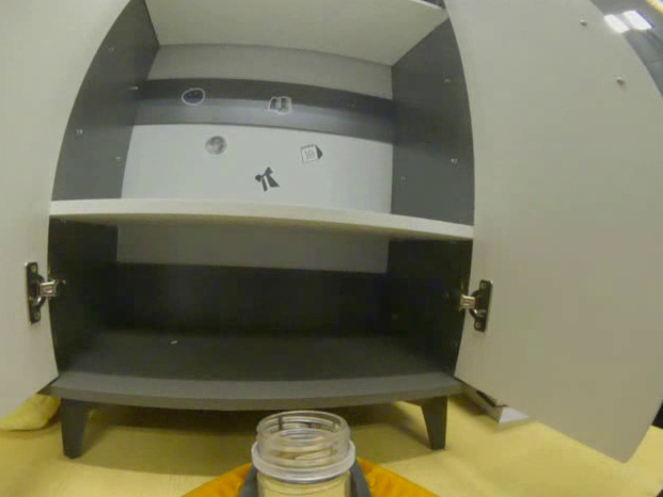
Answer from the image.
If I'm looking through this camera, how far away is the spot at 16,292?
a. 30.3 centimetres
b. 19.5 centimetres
b
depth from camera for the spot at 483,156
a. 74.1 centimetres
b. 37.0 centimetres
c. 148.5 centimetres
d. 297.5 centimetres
b
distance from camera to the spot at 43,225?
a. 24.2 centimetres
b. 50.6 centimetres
a
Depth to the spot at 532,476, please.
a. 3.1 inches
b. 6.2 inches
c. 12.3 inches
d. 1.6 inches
c
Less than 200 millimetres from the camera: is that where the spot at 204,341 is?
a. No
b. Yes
a
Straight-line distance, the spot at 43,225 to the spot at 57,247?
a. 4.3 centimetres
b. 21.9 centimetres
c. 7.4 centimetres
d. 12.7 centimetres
a
